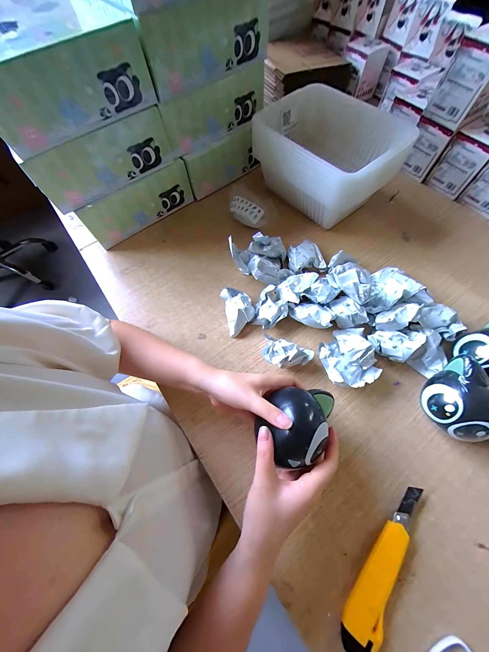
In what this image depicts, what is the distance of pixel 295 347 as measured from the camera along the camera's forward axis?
382mm

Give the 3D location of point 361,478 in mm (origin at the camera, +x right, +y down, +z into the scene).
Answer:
(165, 215, 336)

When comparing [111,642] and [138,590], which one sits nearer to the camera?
[111,642]

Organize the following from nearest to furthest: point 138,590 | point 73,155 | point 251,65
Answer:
point 138,590, point 73,155, point 251,65

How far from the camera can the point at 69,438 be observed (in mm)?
194

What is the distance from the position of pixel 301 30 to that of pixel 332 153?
564 mm

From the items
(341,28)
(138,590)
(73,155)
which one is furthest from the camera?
(341,28)

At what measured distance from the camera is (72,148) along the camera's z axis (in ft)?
1.318

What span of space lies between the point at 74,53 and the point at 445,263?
71.4cm

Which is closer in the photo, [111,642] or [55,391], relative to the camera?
[111,642]

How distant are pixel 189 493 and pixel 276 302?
0.313 meters

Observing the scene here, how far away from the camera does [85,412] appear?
221 millimetres

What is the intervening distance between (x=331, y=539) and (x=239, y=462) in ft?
0.484

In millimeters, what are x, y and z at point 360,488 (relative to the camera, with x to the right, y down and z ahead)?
(160, 226, 331)

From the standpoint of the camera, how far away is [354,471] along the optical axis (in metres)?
0.340

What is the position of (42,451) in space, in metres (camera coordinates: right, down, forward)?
(-0.144, 0.090, 0.170)

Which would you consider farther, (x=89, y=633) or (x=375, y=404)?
(x=375, y=404)

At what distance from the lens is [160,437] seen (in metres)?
0.284

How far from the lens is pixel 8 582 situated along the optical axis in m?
0.140

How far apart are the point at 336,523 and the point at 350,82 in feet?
3.470

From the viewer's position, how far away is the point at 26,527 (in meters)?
0.155

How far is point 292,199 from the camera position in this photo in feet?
1.795

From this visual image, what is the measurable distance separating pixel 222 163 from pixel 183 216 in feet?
0.499
